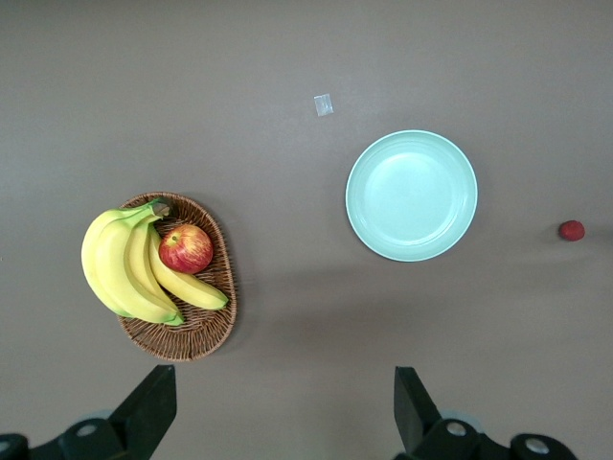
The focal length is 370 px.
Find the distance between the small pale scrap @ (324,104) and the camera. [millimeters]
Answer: 567
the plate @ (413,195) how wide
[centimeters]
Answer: 19.7
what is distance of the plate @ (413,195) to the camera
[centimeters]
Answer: 57.4
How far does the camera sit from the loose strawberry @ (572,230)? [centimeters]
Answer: 55.4
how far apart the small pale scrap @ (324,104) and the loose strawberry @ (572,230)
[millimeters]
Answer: 420
